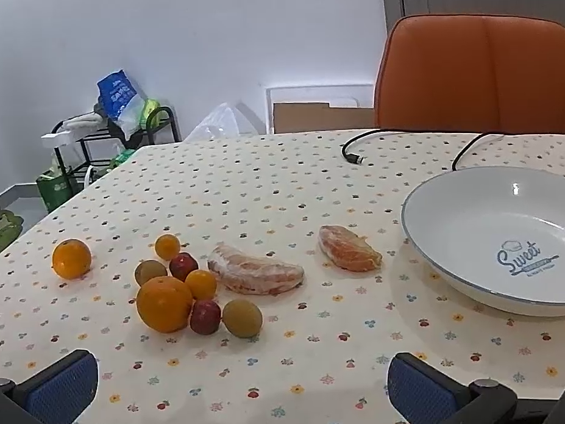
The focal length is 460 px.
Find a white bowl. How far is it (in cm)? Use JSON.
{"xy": [533, 243], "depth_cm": 33.0}
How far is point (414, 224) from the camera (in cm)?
33.8
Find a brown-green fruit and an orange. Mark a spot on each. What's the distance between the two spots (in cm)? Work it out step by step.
Brown-green fruit: at (242, 317), depth ≈ 30.5 cm
Orange: at (164, 301), depth ≈ 31.8 cm
Offset in the image plane ≈ 5.6 cm
Depth offset = 31.8 - 30.5 = 1.3 cm
Distance = √(offset in the image plane² + depth offset²) = √(5.6² + 1.3²) = 5.7 cm
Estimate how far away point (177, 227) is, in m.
0.473
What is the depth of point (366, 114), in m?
1.696
